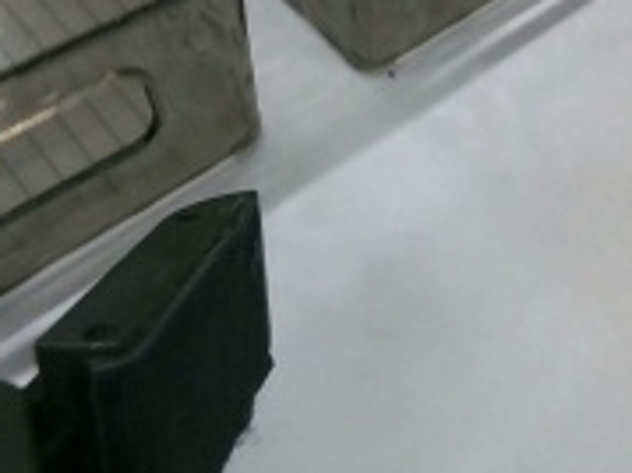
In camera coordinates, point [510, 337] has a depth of 8.8in.
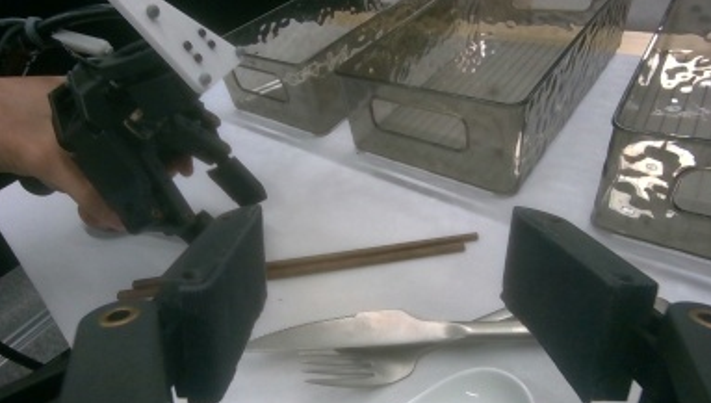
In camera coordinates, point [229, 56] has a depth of 9.2in.
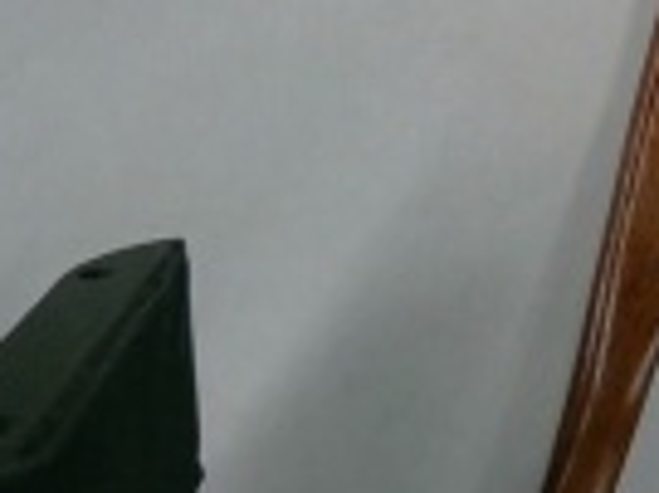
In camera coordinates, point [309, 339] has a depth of 5.7in.
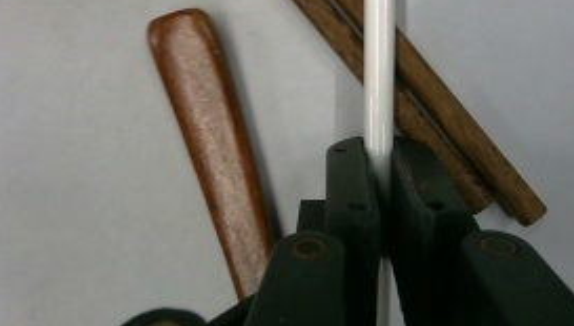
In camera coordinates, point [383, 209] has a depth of 3.6in.
